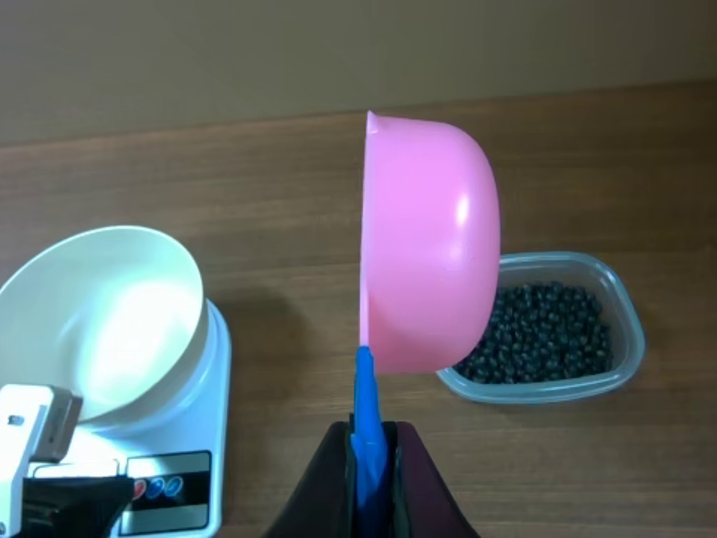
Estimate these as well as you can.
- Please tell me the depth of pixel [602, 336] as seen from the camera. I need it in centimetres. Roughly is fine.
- 38 centimetres
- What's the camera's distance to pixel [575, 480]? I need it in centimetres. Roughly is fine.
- 37 centimetres
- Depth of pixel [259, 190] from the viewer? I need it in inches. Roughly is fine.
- 22 inches
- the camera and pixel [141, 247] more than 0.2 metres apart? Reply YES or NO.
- YES
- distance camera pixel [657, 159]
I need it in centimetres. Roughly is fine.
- 55 centimetres
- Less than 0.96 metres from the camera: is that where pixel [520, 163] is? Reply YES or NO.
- YES
